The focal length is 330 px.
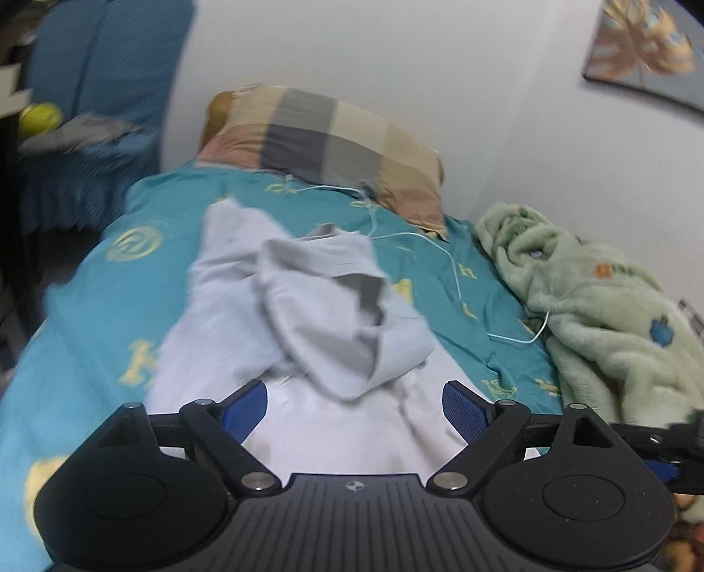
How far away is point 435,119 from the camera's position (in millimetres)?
1074

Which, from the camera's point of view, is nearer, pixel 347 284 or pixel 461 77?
pixel 347 284

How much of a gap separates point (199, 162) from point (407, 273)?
55.8 centimetres

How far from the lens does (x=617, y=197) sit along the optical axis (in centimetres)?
71.6

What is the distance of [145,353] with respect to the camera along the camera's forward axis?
0.239m

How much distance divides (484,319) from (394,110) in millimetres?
872

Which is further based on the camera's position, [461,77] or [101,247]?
[461,77]

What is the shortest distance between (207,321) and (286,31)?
108.8 cm

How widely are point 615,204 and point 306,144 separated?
0.929 meters

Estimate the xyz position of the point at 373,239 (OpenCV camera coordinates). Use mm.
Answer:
(35, -132, 632)

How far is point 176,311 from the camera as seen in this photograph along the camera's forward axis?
292mm

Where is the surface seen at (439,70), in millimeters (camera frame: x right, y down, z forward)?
(312, -876, 957)

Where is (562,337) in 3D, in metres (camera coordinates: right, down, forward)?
(0.349, 0.051, 0.473)

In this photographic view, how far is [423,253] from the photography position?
0.707 metres

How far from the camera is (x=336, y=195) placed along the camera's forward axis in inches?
29.90

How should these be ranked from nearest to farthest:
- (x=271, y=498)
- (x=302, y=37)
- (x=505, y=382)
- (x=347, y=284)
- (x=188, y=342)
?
(x=271, y=498)
(x=188, y=342)
(x=347, y=284)
(x=505, y=382)
(x=302, y=37)

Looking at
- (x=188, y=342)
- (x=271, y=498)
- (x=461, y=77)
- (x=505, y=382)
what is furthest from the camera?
(x=461, y=77)

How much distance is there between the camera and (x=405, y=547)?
0.139ft

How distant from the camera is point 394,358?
26.4 centimetres

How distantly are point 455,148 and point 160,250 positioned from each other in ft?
3.836

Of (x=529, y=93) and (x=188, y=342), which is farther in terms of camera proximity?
(x=529, y=93)

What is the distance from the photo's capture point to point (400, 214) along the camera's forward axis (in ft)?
2.877

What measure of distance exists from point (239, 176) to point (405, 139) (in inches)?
22.76
